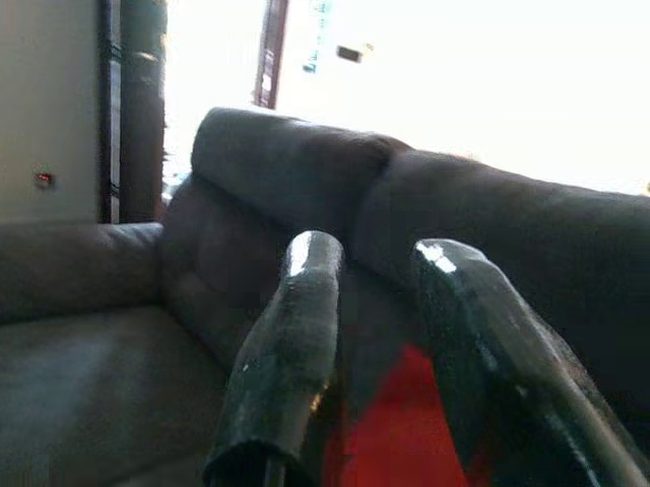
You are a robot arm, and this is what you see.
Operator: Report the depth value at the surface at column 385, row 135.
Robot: Roughly 70.0 cm
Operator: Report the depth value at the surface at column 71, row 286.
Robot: Roughly 86.6 cm
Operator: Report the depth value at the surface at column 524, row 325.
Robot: Roughly 6.2 cm
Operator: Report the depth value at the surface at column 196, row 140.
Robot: Roughly 100.1 cm
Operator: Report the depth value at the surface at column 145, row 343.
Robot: Roughly 81.8 cm
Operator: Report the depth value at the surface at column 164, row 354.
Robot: Roughly 80.2 cm
